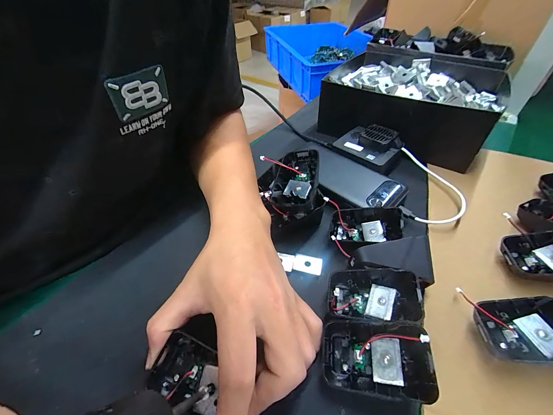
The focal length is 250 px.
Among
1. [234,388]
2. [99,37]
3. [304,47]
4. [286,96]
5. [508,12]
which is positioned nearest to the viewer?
[234,388]

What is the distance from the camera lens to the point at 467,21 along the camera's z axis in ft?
1.707

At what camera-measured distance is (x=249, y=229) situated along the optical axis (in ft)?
0.688

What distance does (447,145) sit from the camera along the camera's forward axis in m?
0.355

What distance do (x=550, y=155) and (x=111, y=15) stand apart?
595 millimetres

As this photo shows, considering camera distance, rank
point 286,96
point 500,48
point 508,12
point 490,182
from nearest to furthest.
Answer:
point 490,182, point 508,12, point 500,48, point 286,96

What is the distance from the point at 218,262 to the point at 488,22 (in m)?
0.693

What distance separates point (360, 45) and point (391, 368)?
1306 mm

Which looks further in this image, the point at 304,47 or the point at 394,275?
the point at 304,47

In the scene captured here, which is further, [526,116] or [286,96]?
[286,96]

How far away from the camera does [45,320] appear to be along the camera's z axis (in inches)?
8.64

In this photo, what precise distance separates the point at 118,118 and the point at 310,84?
0.830 meters

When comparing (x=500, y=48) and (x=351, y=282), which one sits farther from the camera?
(x=500, y=48)

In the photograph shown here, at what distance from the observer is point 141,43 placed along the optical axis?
17.5 cm

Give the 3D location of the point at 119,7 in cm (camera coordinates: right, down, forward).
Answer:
(-9.8, -12.5, 15.6)

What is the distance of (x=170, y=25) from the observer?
0.185m

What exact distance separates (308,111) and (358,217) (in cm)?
27.4

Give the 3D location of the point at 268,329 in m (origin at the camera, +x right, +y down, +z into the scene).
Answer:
(-0.005, 0.078, 0.158)

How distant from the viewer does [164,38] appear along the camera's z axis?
0.186 m

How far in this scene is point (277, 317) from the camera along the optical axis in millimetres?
162

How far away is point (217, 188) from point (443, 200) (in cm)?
28.4

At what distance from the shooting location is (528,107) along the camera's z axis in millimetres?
538

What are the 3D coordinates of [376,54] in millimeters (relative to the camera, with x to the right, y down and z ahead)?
(202, -307, 500)
